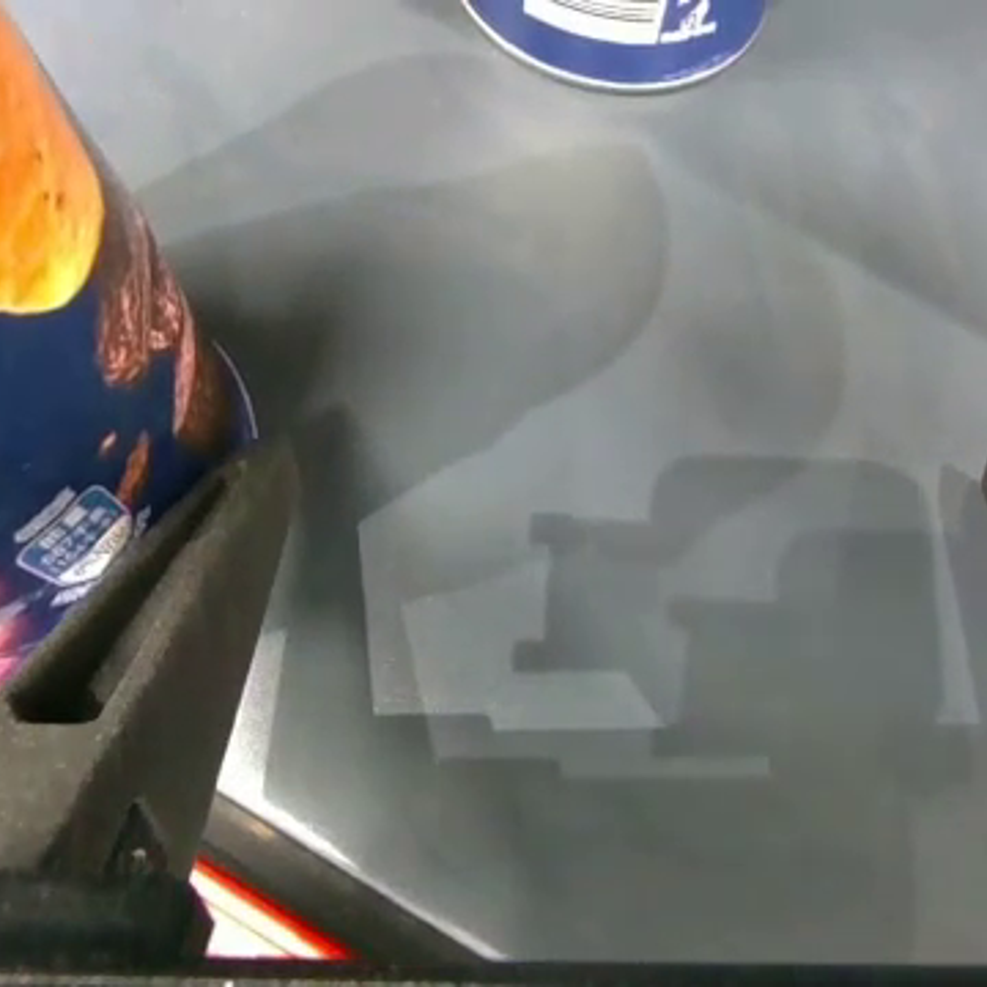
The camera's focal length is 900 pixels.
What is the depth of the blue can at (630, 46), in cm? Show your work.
Real span: about 4.9 cm
Endpoints: (500, 46), (749, 46)
Span in pixels = 749 - 500 = 249 px
Depth = focal length * real span / span in pixels = 900 * 4.9 / 249 = 17.7 cm
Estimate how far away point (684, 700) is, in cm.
13.4
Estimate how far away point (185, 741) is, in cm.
8.8
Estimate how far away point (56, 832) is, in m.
0.07
